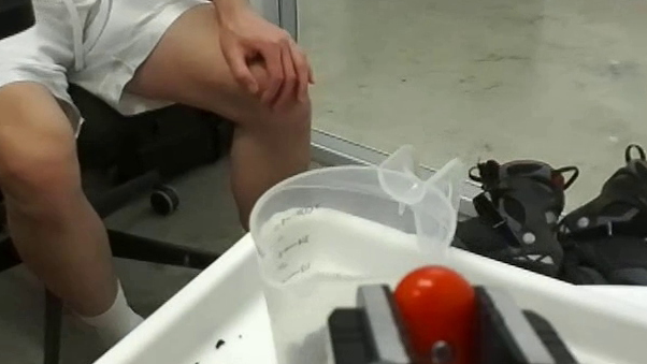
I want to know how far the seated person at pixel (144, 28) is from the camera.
Approx. 1131 millimetres.
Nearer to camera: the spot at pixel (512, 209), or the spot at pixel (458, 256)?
The spot at pixel (458, 256).
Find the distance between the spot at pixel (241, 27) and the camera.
Approx. 1072 millimetres.
